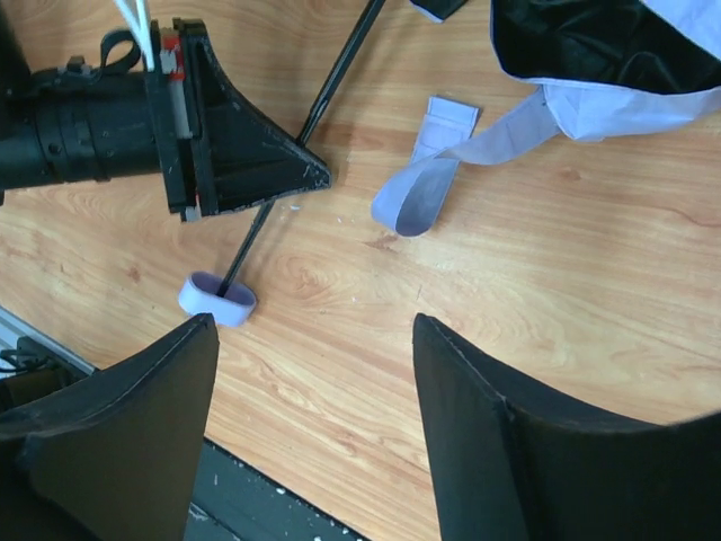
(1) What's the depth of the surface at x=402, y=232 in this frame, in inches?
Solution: I'd say 10.7 in.
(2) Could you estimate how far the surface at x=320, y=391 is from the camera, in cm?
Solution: Around 34.6 cm.
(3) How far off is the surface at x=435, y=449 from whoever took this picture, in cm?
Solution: 11.9 cm or so.
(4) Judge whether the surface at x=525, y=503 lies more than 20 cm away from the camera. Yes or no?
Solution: no
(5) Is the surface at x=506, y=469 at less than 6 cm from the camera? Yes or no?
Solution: no
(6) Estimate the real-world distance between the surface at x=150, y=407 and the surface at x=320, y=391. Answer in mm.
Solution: The distance is about 265 mm.
